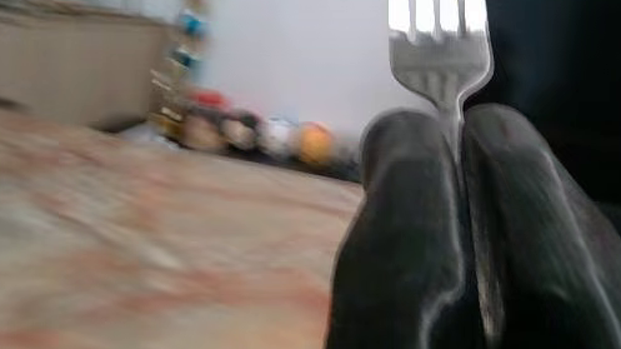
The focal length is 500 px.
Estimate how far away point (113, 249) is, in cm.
45.9
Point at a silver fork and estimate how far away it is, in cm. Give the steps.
Pixel: (441, 56)
Edge pixels: (390, 36), (487, 32)
Span in the image = sqrt((487 - 390)^2 + (36 - 32)^2) = 97 px
Physical span ≈ 2.3 cm
Depth = focal length * physical span / span in the image = 500 * 2.3 / 97 = 11.9 cm
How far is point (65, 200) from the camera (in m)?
0.537
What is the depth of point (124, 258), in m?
0.449
